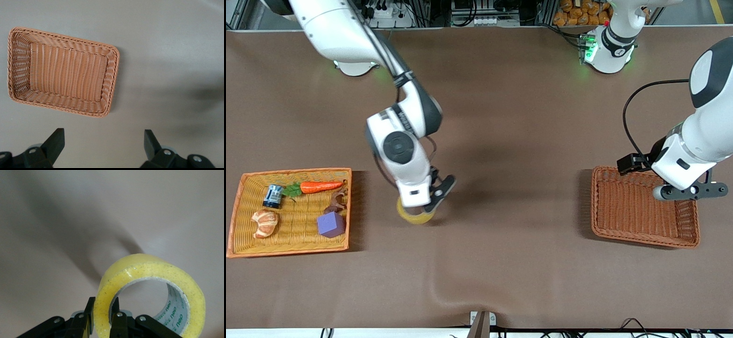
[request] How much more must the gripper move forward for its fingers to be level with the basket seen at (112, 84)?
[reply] 28.5 centimetres
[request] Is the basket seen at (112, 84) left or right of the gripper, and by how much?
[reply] 0.7 centimetres right
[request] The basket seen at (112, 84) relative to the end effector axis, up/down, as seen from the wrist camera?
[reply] 4.1 centimetres up
